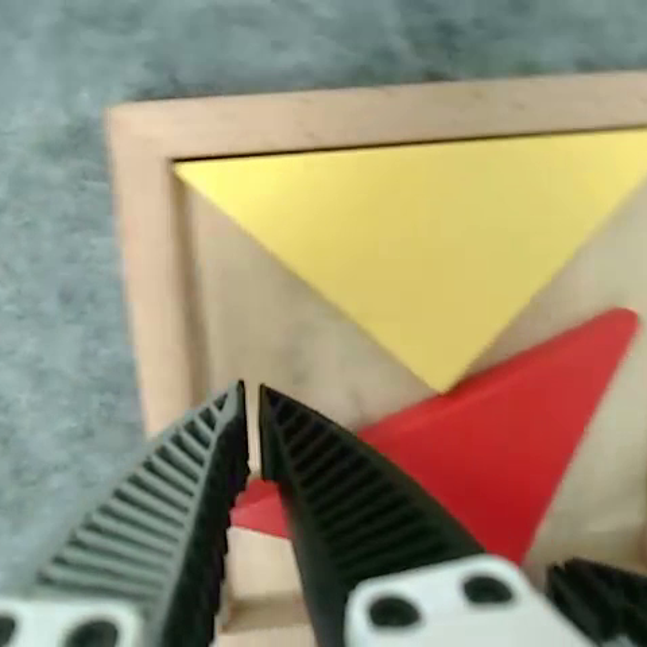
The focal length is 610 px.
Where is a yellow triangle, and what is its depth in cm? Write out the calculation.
Location: (429, 241)
Endpoints: (430, 145), (447, 387)
Span in the image = √((447 - 430)² + (387 - 145)²) = 243 px
True span ≈ 4.8 cm
Distance from the camera = focal length · true span / span in the image = 610 · 4.8 / 243 = 12.0 cm
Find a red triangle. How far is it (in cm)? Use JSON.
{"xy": [489, 445], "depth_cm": 12.9}
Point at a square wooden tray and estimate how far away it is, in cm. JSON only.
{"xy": [220, 313], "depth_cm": 12.4}
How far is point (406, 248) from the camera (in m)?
0.12
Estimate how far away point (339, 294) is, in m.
0.12
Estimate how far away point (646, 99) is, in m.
0.12
